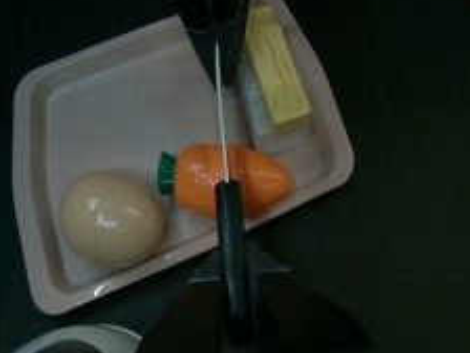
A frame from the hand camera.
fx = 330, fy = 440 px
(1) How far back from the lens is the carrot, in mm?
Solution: 206 mm
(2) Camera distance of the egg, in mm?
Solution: 192 mm
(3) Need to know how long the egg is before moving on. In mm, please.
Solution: 61 mm
